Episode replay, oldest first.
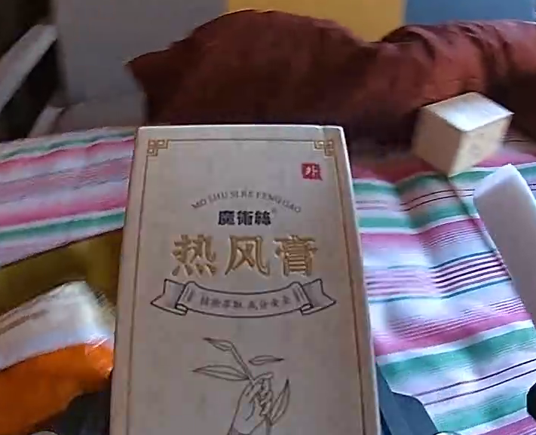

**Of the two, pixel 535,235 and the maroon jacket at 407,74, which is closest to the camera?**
pixel 535,235

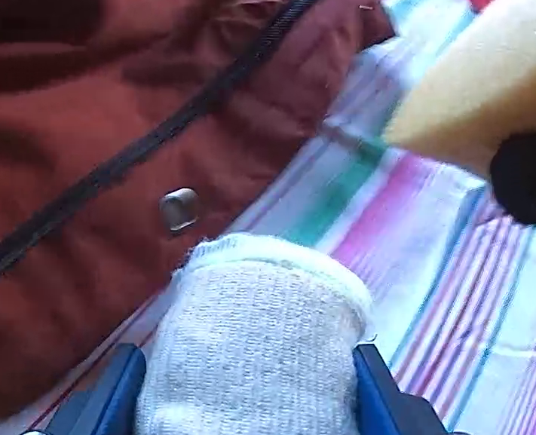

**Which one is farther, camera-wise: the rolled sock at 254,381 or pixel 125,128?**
pixel 125,128

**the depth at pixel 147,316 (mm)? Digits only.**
137

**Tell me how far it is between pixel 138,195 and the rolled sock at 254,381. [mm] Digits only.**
72

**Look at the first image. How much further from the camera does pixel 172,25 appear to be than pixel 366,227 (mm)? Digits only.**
528

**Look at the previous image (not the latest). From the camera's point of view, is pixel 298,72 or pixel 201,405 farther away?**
pixel 298,72

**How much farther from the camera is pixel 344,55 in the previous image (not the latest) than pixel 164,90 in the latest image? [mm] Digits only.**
256

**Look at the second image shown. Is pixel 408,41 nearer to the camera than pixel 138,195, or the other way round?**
pixel 138,195

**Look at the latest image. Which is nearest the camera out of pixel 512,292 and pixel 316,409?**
pixel 316,409

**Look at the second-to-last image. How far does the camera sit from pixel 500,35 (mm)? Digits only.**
448

